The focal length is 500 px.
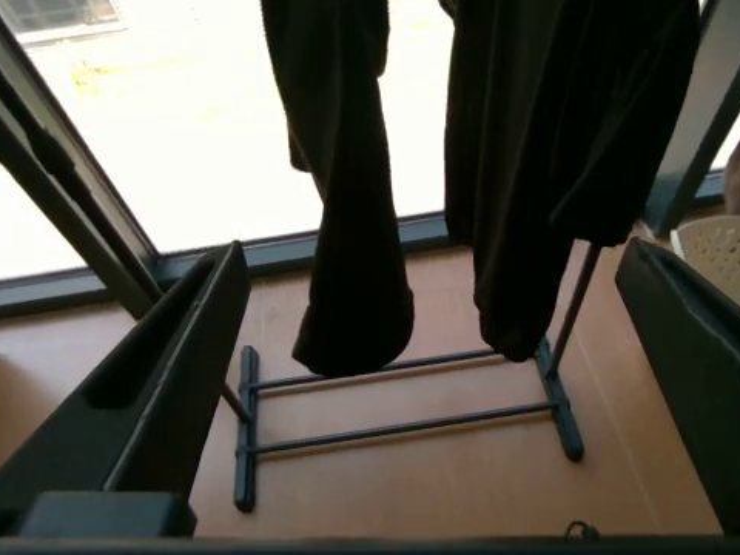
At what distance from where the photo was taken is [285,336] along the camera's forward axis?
4.731 feet

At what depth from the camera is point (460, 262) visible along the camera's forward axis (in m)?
1.454

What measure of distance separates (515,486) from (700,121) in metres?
0.994

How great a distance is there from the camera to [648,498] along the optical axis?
1018 mm

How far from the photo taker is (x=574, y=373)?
1209mm

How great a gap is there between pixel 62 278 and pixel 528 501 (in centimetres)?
154.7

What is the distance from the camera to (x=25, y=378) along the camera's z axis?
1.491 metres

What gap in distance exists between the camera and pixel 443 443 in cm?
114.7

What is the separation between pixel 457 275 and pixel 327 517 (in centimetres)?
71.8

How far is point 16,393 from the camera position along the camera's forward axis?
4.791 feet

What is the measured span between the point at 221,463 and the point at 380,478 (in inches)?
14.91

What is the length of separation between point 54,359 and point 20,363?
4.02 inches

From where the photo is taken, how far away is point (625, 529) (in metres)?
0.988

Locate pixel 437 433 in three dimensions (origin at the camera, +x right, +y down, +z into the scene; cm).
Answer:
(15.9, 36.9, 116.5)

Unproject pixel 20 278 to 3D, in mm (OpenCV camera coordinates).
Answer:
(-1137, 2, 1676)

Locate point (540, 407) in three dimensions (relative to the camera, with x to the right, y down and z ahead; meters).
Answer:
(0.404, 0.308, 1.154)

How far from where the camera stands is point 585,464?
107.4 cm

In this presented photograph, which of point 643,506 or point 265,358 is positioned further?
point 265,358

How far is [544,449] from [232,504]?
71.8 cm
